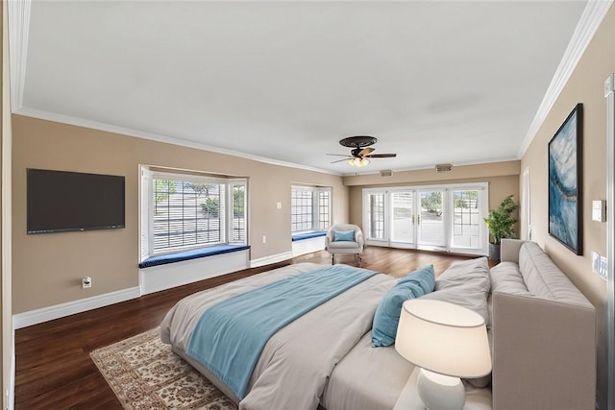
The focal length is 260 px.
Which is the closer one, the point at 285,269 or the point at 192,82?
the point at 192,82

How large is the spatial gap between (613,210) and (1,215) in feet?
9.03

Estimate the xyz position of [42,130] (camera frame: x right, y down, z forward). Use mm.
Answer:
(-3012, -853, 2969)

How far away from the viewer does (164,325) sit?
7.35ft

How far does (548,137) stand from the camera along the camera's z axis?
8.84 feet

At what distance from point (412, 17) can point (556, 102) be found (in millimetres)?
1873

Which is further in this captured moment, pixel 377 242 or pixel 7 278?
pixel 377 242

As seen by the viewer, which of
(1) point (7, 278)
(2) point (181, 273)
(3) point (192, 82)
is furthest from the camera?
(2) point (181, 273)

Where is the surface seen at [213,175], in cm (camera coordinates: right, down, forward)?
(-184, -59, 513)

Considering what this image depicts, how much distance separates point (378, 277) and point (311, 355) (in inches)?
60.3

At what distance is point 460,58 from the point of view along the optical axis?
6.16 feet

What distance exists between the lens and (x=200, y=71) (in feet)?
6.81

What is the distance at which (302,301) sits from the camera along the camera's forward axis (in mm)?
2094

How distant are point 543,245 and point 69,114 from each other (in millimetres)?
5667

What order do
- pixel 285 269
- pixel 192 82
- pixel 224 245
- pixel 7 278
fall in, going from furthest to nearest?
pixel 224 245 > pixel 285 269 > pixel 192 82 > pixel 7 278

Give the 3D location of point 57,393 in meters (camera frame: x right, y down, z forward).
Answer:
(-1.80, 1.35, 1.87)

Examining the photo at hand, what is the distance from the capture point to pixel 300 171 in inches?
262

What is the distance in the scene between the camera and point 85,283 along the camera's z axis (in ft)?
10.6

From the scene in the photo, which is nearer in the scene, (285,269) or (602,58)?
(602,58)

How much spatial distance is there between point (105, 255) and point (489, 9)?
4.52 m

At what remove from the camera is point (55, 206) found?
9.92 ft

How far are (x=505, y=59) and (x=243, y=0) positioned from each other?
1.85m

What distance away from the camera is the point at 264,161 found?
5.67 m
